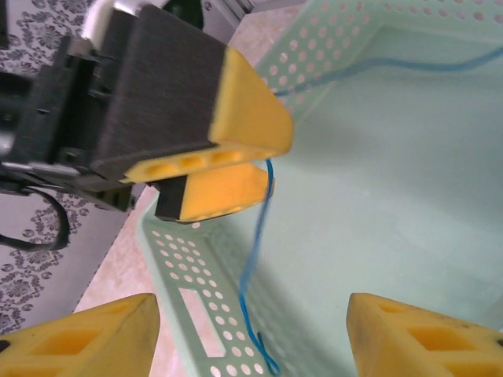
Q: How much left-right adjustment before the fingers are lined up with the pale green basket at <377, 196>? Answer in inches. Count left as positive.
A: -4.0
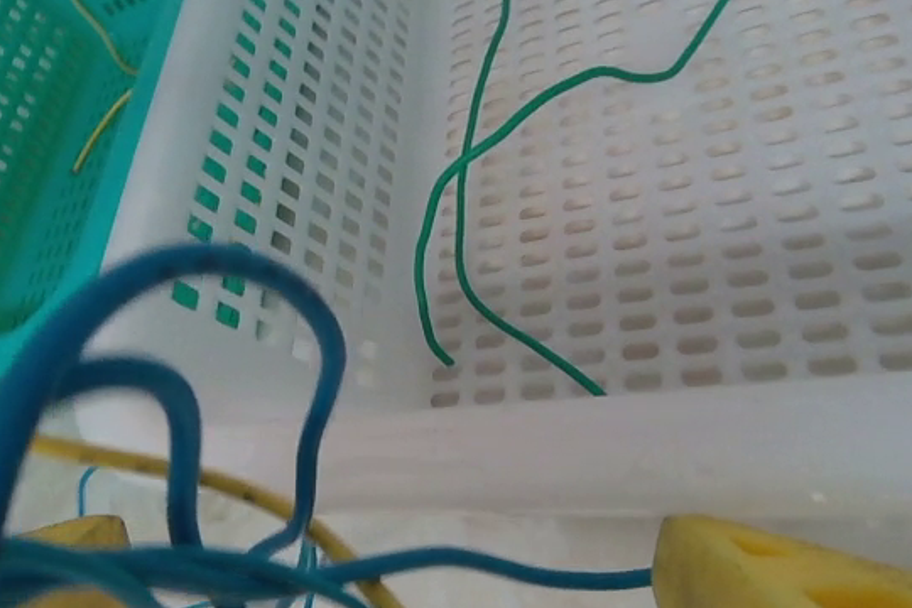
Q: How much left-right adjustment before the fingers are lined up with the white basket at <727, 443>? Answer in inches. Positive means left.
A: -1.7
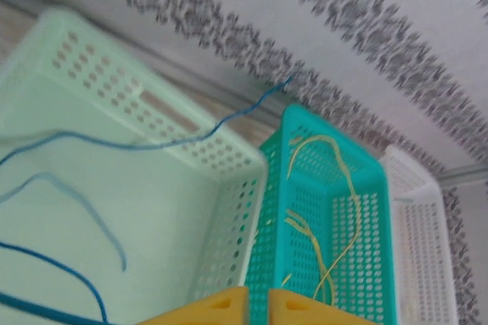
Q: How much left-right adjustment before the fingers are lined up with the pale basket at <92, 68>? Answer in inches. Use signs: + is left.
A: +6.0
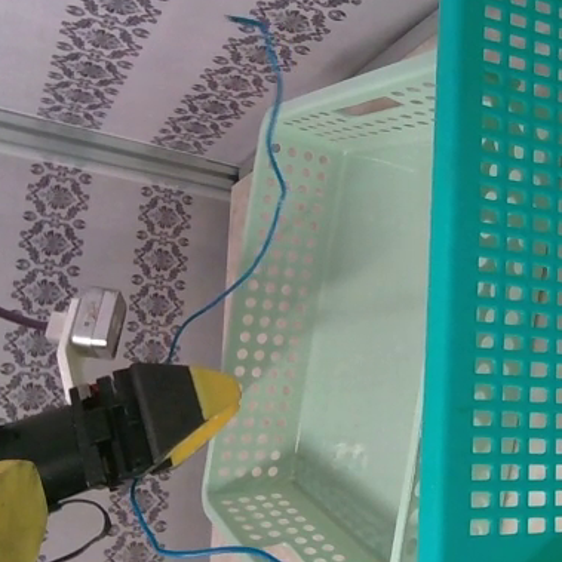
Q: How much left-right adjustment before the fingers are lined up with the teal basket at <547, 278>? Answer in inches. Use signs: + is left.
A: -3.8
